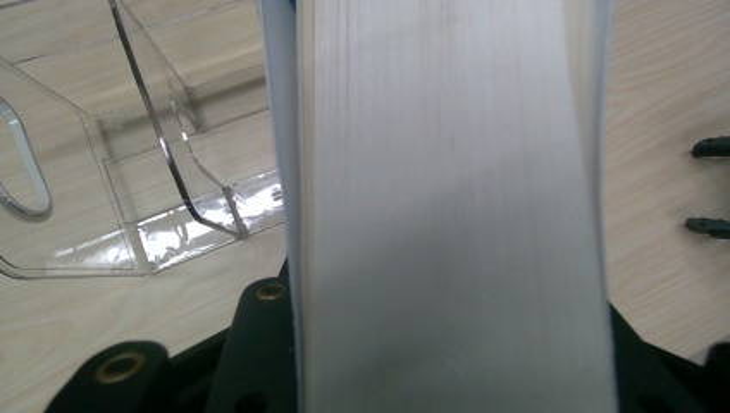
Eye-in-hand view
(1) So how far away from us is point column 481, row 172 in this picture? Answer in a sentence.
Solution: From the lens, point column 481, row 172 is about 6.2 cm away.
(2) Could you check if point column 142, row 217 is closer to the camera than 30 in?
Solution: Yep
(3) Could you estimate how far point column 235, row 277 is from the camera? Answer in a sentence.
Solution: Point column 235, row 277 is at a depth of 30.7 cm.
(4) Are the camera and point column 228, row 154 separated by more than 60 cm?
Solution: Nope
